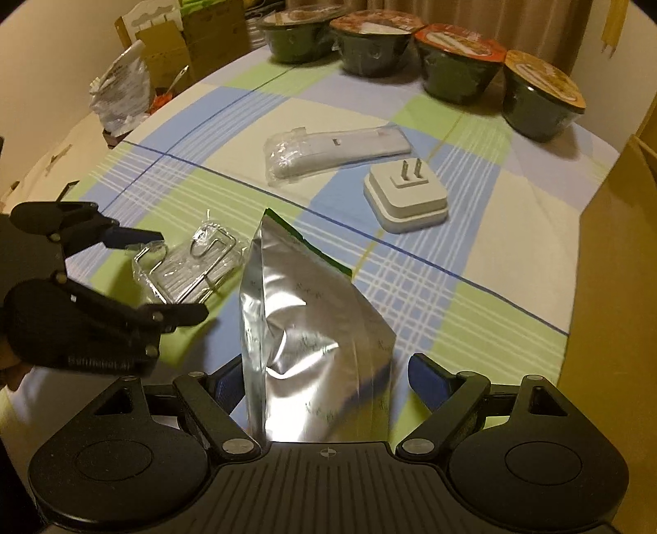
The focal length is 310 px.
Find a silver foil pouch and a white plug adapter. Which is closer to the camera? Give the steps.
Silver foil pouch: pixel (315, 345), depth ≈ 11.5 cm
White plug adapter: pixel (407, 197), depth ≈ 23.0 cm
Comparison: 11.5 < 23.0
Closer to the camera: silver foil pouch
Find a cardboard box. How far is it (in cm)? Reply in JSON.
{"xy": [213, 40], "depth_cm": 84.6}
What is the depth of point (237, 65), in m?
0.45
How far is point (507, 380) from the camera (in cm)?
18.0
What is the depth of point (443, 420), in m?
0.07
